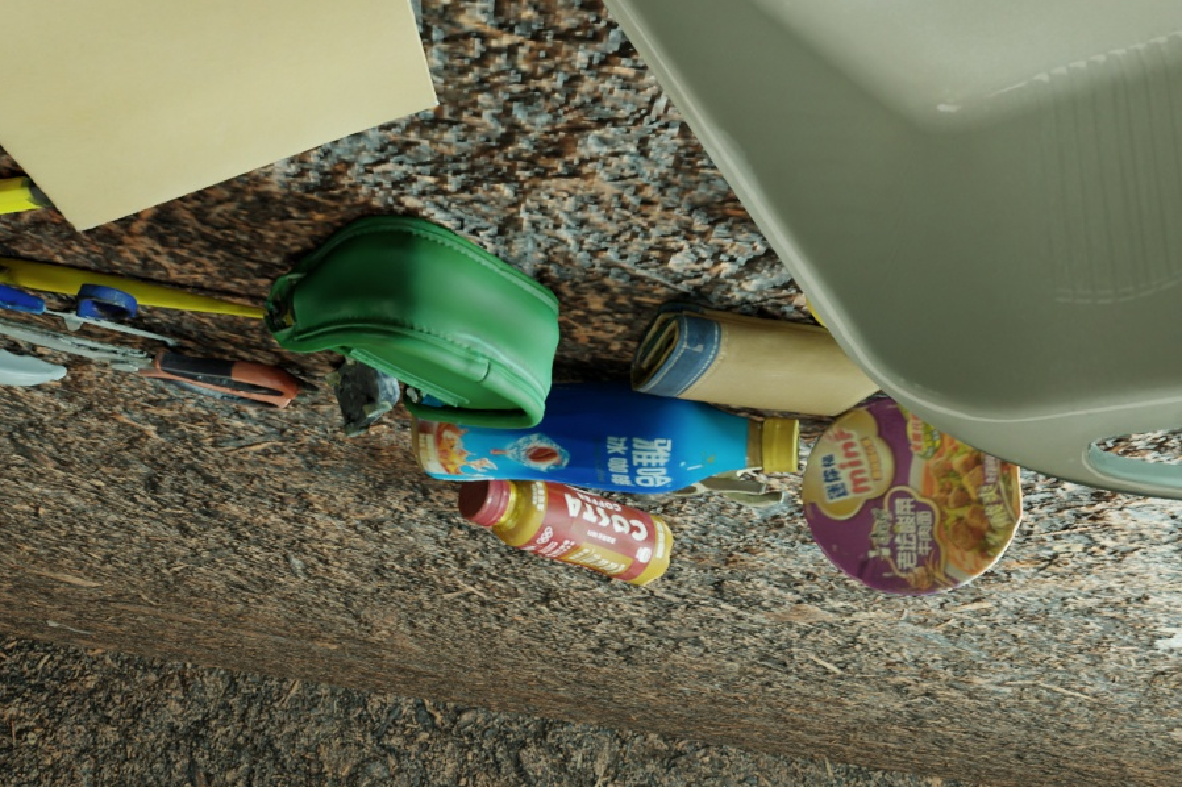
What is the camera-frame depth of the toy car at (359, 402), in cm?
73.3
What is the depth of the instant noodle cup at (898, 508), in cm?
69.2
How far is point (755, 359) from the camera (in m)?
0.609
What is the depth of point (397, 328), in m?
0.577
